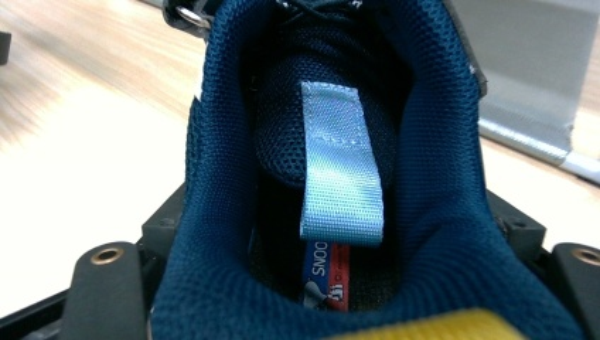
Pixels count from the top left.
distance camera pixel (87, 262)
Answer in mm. It's roughly 66 millimeters from the lens.
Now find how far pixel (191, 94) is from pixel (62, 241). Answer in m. My estimate is 0.128 meters.
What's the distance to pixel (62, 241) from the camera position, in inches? Somewhere near 6.7 inches.
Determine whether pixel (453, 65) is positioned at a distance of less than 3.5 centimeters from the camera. no
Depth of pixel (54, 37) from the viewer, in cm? It's roughly 28.8 centimeters from the lens.
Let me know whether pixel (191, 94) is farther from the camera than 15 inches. no
